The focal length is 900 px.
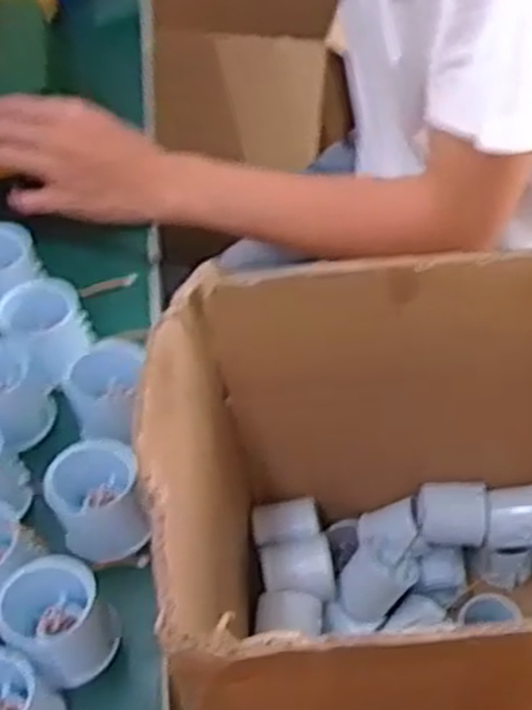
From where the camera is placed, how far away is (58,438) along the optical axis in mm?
647

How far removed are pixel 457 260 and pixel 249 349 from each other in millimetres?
164

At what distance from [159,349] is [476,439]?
31.9 cm

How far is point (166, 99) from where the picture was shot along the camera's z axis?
1.53 m

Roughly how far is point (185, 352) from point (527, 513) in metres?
0.35

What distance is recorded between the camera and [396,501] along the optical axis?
775mm

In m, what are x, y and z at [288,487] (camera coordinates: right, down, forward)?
(0.020, 0.114, 0.774)

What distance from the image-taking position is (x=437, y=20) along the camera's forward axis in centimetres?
62.2

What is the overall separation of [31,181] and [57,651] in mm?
419

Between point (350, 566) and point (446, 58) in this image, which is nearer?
point (446, 58)

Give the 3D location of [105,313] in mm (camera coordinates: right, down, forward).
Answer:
(-115, -27, 699)

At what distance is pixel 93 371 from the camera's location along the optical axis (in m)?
0.62

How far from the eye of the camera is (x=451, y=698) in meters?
0.43

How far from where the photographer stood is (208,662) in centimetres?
40.9

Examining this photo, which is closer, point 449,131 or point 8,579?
point 8,579

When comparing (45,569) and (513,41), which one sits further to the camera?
(513,41)

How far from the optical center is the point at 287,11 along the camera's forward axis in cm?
159.3

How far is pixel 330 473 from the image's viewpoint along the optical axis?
76.8 centimetres

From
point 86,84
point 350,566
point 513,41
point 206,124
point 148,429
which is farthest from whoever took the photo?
point 206,124

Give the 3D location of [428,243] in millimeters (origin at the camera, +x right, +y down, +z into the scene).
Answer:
(123, -82, 688)

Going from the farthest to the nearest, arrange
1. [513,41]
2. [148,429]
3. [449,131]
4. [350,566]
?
[350,566], [449,131], [513,41], [148,429]

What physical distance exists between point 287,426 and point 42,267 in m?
0.21

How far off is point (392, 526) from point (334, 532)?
0.222 ft
